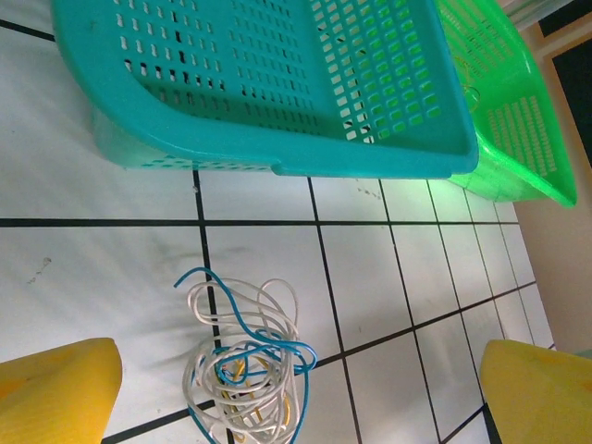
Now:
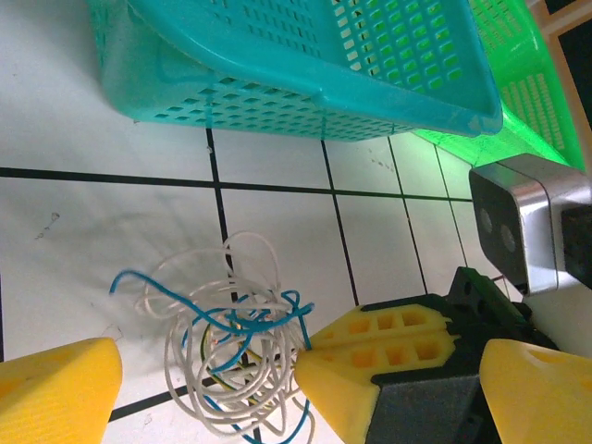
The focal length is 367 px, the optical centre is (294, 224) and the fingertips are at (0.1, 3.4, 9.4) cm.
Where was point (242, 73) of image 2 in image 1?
[205, 157]
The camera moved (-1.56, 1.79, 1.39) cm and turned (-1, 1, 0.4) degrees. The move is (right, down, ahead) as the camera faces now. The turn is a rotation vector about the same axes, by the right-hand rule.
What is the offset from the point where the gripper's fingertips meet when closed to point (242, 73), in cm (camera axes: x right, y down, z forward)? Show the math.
Match in image 1: (205, 157)
Lens distortion: small
Corrected for the turn = (205, 157) rotated by (1, -1, -0.4) degrees = (197, 151)
Disparity in y = 151 - 73 = 78 px
Pixels from centre = 151 - 224 = -73 px
Depth = (focal length × move down - pixels from centre × move ahead) / disparity = (367 × 1.79 - (-73) × 1.39) / 78 = (656.93 - (-101.47)) / 78 = 758.4 / 78 = 9.7 cm
Right of the camera = (x - centre x) × depth / focal length = (242 - 294) × 9.7 / 367 = -1.4 cm
Down from the camera = (y - centre y) × depth / focal length = (73 - 224) × 9.7 / 367 = -4.0 cm
Offset = (right, down, depth) - fingertips = (-1.4, -4.0, 9.7) - (0.1, 3.4, 9.4) = (-1.5, -7.4, 0.3) cm
Between the fingers? no
